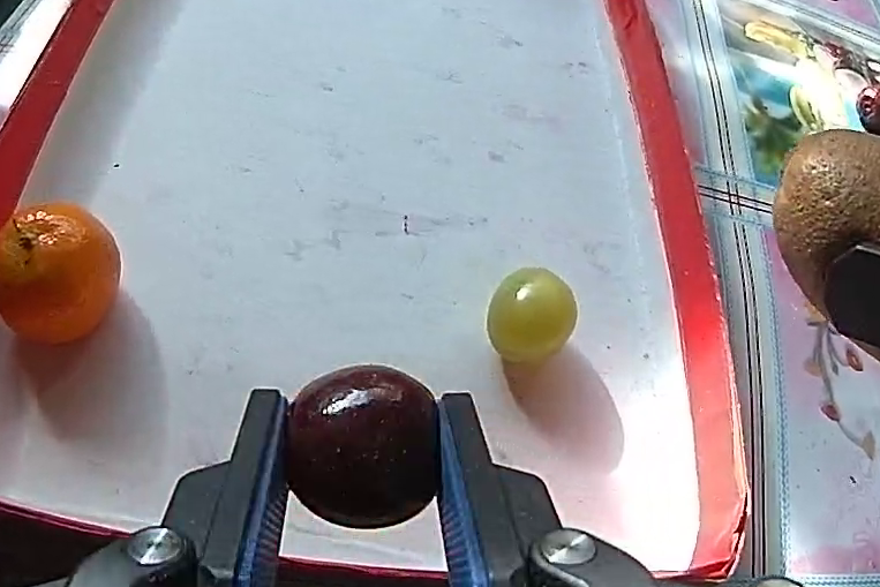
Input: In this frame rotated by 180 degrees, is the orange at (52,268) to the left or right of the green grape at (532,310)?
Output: right
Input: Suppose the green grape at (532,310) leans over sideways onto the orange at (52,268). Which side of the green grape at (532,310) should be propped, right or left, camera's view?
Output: left
